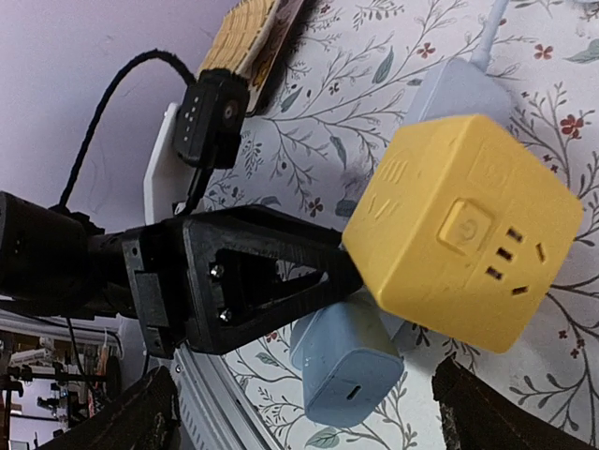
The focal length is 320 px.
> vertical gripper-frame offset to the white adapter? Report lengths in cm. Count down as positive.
-8.9
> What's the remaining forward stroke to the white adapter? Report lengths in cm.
7.2
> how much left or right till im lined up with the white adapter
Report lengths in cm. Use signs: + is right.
6.7
